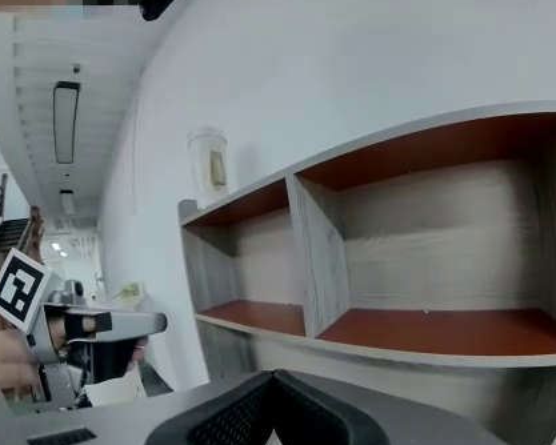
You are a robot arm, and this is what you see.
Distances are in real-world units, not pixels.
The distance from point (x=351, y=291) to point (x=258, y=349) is 0.309 meters.
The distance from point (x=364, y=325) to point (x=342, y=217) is 0.180 meters.
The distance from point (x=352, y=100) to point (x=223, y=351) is 0.611 meters.
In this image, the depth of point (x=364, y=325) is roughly 0.232 meters.
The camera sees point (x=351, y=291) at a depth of 0.319 meters.
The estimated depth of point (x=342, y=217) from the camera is 0.339 meters.
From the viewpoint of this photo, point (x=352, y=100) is 0.333 meters away.
